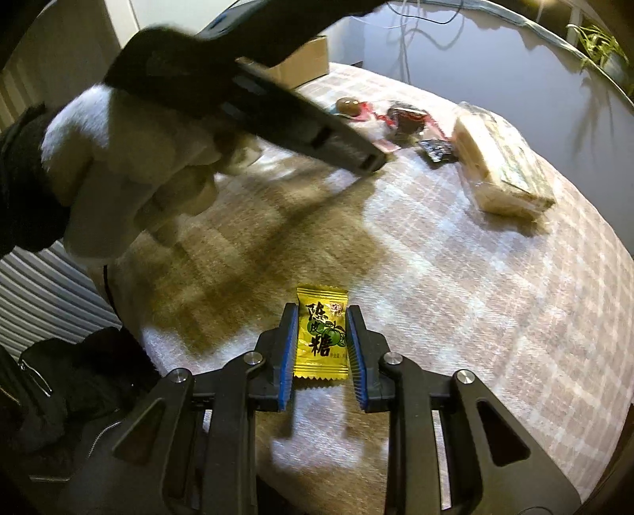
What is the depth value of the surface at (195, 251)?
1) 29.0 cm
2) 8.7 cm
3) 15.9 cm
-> 3) 15.9 cm
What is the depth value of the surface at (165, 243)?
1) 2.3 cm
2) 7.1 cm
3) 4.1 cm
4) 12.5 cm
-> 4) 12.5 cm
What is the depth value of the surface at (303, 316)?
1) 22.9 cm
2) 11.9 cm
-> 2) 11.9 cm
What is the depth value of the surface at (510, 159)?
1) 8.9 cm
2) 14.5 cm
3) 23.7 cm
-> 2) 14.5 cm
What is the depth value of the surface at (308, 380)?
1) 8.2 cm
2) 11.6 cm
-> 2) 11.6 cm
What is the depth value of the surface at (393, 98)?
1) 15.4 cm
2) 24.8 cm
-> 2) 24.8 cm
